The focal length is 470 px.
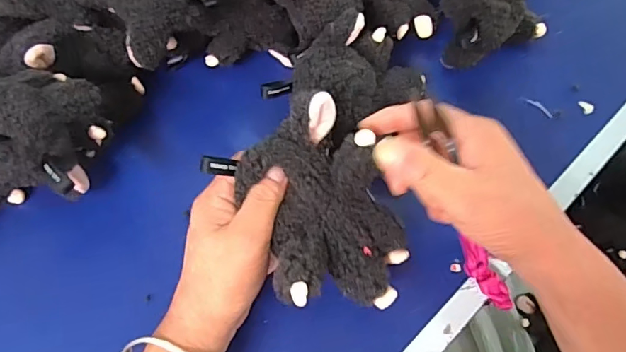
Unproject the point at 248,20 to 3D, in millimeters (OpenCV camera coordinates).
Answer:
(-61, -148, 446)

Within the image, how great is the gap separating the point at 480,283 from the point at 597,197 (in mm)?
584

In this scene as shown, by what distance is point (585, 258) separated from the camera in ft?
0.894

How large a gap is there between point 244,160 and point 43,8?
0.842ft

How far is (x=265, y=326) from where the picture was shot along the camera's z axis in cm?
34.1

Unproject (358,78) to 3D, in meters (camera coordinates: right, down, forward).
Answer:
(0.036, -0.078, 0.376)

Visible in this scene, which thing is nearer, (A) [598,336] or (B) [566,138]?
(A) [598,336]

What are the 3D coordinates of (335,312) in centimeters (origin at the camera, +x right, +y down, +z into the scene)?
(1.6, 10.1, 34.5)

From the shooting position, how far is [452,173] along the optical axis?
0.269 metres

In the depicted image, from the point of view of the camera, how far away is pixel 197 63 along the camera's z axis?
471mm

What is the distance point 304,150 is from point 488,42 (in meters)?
0.219

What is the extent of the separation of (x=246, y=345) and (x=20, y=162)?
0.207 m

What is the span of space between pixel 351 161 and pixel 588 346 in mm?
182

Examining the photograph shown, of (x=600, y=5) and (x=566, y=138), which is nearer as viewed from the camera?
(x=566, y=138)

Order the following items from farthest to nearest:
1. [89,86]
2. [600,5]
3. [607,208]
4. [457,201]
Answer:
1. [607,208]
2. [600,5]
3. [89,86]
4. [457,201]

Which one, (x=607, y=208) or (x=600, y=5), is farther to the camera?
(x=607, y=208)

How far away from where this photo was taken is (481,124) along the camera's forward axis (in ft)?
0.956

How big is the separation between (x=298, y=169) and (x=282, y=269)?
0.217ft

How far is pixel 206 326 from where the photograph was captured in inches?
11.77

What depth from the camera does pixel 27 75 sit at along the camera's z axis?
0.364 m

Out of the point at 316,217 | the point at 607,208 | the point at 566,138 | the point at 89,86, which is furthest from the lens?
the point at 607,208

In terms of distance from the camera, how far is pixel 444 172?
27.0 centimetres

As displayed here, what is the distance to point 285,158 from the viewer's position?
12.16 inches
